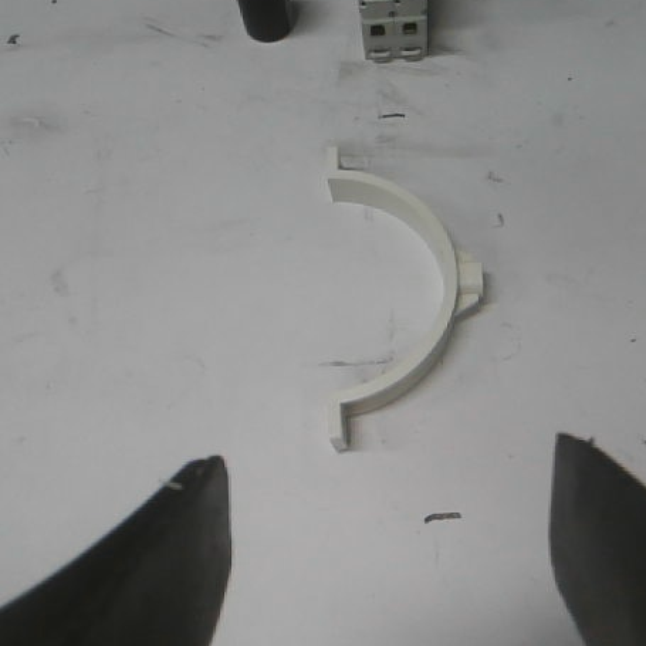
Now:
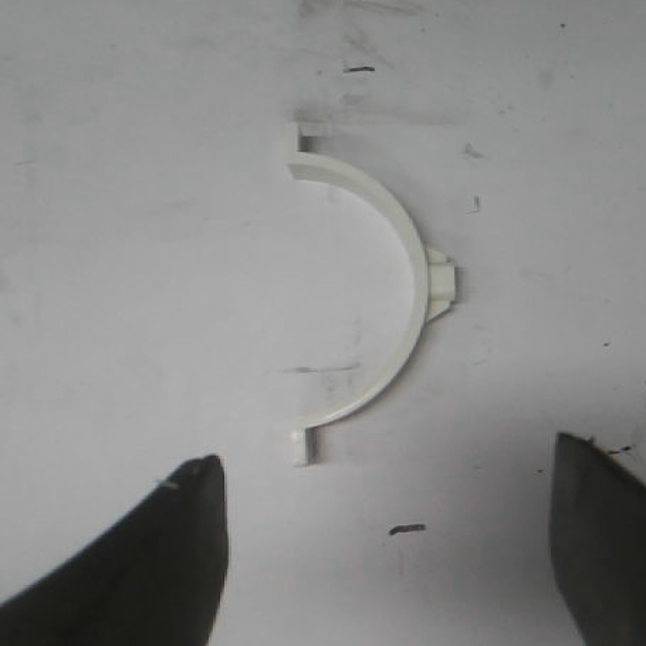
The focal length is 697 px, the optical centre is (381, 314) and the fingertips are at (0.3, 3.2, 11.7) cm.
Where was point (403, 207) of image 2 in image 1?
[435, 216]
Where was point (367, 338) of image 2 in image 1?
[398, 334]
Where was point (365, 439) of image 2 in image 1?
[399, 428]
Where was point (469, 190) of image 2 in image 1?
[493, 208]
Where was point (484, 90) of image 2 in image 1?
[503, 129]
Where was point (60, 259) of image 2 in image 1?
[117, 268]
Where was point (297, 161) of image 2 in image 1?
[338, 176]
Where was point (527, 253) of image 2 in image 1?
[550, 260]
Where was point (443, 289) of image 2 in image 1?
[472, 281]
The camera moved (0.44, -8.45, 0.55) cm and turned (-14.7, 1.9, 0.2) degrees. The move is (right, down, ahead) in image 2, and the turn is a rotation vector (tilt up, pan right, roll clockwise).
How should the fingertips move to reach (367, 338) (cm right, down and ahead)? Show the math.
Same point in image 1: (398, 334)
Lens distortion: small
Corrected for the turn = (398, 334) rotated by (14.7, -1.9, -0.2) degrees = (375, 152)
Parallax in y = 152 - 338 = -186 px
Pixels from centre = 152 - 314 = -162 px
Depth = (focal length * move down - pixels from centre * move ahead) / parallax = (697 * (-8.45) - (-162) * 0.55) / (-186) = (-5889.65 - (-89.1)) / (-186) = -5800.55 / (-186) = 31.2 cm
Right of the camera = (x - centre x) * depth / focal length = (367 - 381) * 31.2 / 697 = -0.6 cm
Down from the camera = (y - centre y) * depth / focal length = (338 - 314) * 31.2 / 697 = 1.1 cm
Offset = (right, down, depth) - fingertips = (-0.6, 1.1, 31.2) - (0.3, 3.2, 11.7) = (-0.9, -2.1, 19.5) cm
Between the fingers? no
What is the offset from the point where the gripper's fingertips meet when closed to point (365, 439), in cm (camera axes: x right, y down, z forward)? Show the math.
Same point in image 1: (399, 428)
Lens distortion: small
Corrected for the turn = (399, 428) rotated by (14.7, -1.9, -0.2) degrees = (376, 248)
Parallax in y = 248 - 439 = -191 px
Pixels from centre = 248 - 314 = -66 px
Depth = (focal length * move down - pixels from centre * move ahead) / parallax = (697 * (-8.45) - (-66) * 0.55) / (-191) = (-5889.65 - (-36.3)) / (-191) = -5853.35 / (-191) = 30.6 cm
Right of the camera = (x - centre x) * depth / focal length = (365 - 381) * 30.6 / 697 = -0.7 cm
Down from the camera = (y - centre y) * depth / focal length = (439 - 314) * 30.6 / 697 = 5.5 cm
Offset = (right, down, depth) - fingertips = (-0.7, 5.5, 30.6) - (0.3, 3.2, 11.7) = (-1.0, 2.3, 18.9) cm
Between the fingers? no
